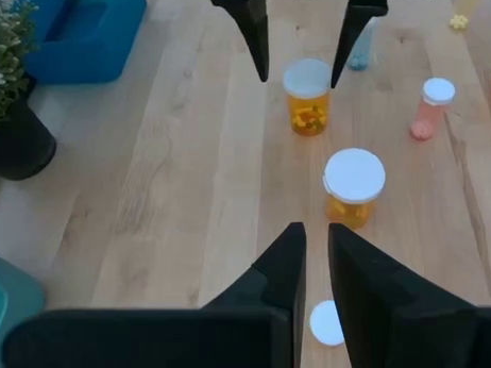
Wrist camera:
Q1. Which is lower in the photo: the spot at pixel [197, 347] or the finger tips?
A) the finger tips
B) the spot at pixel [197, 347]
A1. B)

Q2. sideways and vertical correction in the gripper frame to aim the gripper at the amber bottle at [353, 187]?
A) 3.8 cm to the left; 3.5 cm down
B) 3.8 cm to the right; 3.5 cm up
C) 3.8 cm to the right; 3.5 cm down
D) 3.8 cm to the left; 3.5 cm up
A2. C)

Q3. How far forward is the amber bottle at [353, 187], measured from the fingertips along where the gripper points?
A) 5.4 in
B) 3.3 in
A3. A)

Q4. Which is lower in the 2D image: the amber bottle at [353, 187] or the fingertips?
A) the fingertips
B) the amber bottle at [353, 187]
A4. A)

